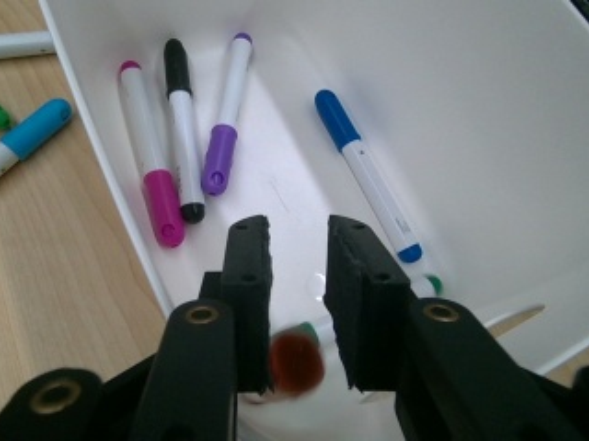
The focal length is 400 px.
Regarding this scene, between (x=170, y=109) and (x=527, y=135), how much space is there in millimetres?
207

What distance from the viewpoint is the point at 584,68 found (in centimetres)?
16.6

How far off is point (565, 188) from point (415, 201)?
0.306 feet

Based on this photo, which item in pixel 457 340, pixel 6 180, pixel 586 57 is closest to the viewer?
pixel 457 340

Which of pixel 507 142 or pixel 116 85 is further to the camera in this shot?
pixel 116 85

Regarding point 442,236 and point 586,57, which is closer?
point 586,57

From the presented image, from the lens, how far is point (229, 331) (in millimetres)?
64

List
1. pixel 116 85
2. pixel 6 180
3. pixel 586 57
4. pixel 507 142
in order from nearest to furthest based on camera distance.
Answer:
pixel 586 57
pixel 507 142
pixel 6 180
pixel 116 85

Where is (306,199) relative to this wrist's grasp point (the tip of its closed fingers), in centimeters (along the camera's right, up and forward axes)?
(0.8, 2.1, 16.1)

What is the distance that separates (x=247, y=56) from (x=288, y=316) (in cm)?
19.0

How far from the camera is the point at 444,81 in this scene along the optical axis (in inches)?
8.77

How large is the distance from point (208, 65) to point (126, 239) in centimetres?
14.2

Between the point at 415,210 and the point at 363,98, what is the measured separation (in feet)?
0.279

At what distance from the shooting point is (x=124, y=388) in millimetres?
62

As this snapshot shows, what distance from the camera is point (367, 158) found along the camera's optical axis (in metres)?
0.275

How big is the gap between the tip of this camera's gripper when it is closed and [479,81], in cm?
15.1

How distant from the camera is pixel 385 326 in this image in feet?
0.250

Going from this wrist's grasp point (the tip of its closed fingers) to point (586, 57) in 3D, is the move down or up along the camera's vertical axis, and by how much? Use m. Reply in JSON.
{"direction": "up", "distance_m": 0.070}

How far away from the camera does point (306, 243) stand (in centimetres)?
26.2

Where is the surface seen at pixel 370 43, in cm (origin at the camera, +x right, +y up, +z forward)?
(4.8, 11.2, 25.7)

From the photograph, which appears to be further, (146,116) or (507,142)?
(146,116)

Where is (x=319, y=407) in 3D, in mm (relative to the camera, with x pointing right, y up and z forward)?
(14, -106, 228)

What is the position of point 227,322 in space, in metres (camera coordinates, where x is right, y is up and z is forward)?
(-0.011, -0.017, 0.066)

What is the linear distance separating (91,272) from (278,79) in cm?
18.8

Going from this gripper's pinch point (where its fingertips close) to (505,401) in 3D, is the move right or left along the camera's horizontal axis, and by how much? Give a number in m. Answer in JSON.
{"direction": "right", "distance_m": 0.027}

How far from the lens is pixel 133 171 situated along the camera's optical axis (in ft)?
0.816

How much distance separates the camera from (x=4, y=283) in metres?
0.212
